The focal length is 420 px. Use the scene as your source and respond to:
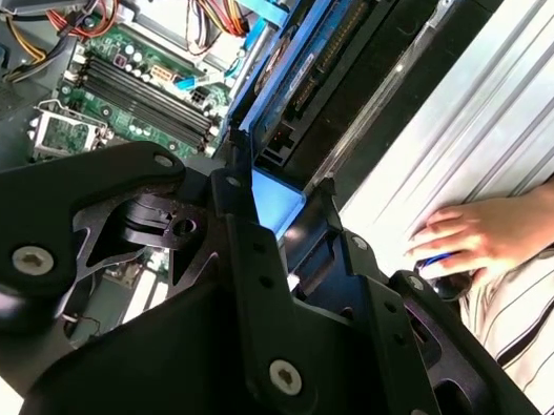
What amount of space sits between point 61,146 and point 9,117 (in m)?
0.086

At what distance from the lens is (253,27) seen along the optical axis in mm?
345

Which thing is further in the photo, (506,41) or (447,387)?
(506,41)

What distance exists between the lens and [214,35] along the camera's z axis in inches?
15.26

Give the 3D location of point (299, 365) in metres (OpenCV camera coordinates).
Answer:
(0.004, 0.026, 0.068)

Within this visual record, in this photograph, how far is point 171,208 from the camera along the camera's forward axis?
0.343ft

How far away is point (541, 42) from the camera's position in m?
0.406

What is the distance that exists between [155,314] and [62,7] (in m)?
0.366

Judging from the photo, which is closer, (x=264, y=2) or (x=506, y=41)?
(x=264, y=2)

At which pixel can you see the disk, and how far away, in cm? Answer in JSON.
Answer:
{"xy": [306, 73], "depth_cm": 13.8}

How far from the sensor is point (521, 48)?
0.409 metres

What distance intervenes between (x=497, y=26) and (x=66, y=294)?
1.480 ft

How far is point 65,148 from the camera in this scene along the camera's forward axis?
0.435m

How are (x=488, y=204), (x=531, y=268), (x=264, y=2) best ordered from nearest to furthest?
(x=264, y=2) → (x=488, y=204) → (x=531, y=268)

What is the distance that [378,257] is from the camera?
1.753 ft

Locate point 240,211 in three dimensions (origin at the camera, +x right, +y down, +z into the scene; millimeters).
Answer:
(-9, 1, 104)

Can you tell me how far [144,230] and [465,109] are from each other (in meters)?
0.419

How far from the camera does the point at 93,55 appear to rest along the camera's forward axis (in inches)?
15.27
